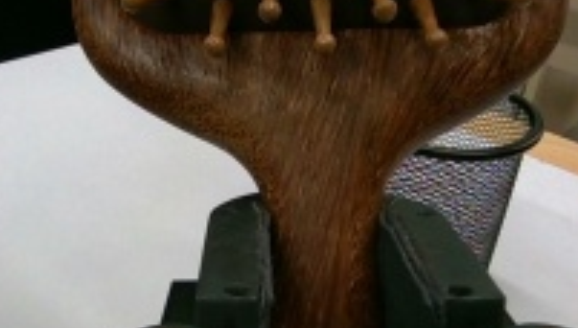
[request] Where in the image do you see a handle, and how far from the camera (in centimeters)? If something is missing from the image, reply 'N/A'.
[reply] (335, 297), 9.1 cm
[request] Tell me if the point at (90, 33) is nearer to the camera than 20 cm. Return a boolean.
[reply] True
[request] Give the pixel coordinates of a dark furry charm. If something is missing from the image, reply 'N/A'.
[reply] N/A
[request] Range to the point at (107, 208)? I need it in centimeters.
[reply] About 37.2 cm
